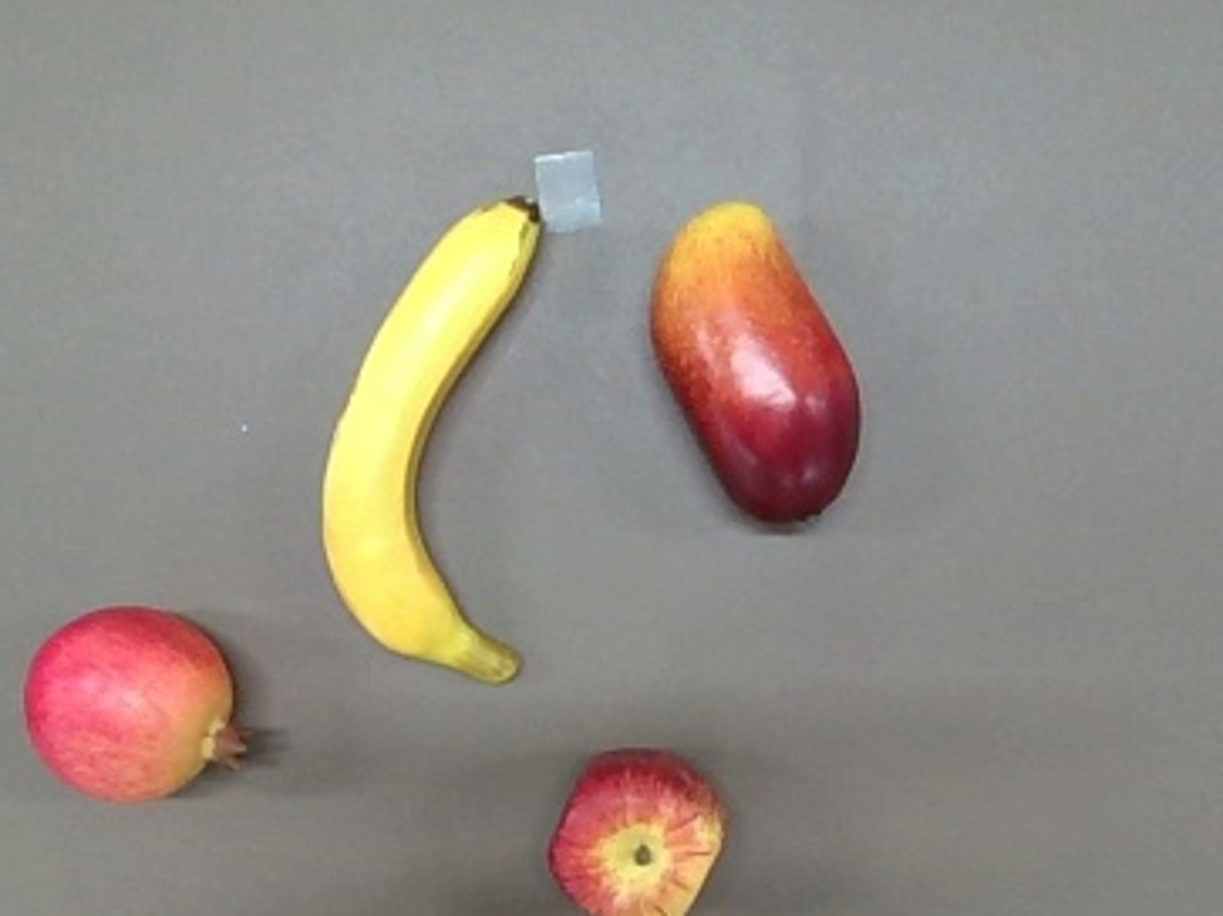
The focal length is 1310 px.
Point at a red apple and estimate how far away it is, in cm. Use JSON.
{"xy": [638, 836], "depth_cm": 49.5}
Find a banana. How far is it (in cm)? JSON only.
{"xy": [466, 281], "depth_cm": 49.4}
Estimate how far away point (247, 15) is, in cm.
51.1
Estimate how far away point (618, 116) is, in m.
0.51
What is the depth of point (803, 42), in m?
0.50
